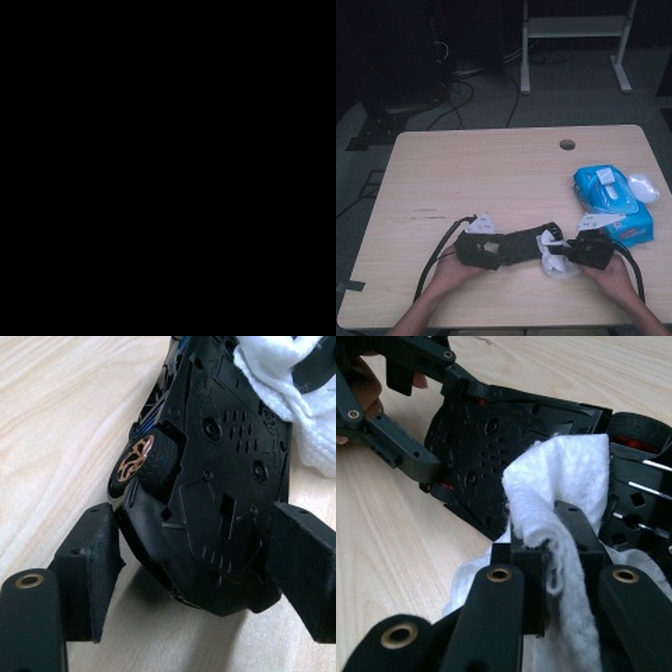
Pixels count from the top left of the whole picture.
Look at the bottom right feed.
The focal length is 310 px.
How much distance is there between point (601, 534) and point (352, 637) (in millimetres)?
132

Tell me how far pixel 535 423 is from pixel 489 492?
0.039m

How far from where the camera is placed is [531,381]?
0.827 ft

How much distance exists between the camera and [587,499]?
3.77 inches

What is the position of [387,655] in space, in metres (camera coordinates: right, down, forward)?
(-0.019, 0.025, 0.051)

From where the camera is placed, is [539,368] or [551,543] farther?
[539,368]

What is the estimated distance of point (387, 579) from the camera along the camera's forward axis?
0.552 ft

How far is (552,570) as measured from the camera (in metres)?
0.076

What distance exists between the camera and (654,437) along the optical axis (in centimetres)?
9.1

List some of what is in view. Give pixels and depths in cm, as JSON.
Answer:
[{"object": "white wipe", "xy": [560, 487], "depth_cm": 9.7}]

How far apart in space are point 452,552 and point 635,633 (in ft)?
0.409

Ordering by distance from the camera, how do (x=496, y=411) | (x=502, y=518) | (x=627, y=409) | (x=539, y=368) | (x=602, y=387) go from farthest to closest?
(x=539, y=368) > (x=602, y=387) > (x=627, y=409) > (x=496, y=411) > (x=502, y=518)

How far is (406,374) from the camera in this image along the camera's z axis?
7.83 inches

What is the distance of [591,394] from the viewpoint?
8.53 inches

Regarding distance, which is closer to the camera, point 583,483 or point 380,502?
point 583,483

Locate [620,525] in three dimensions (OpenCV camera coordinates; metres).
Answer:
(0.036, 0.007, 0.094)

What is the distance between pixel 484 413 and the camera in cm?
15.5
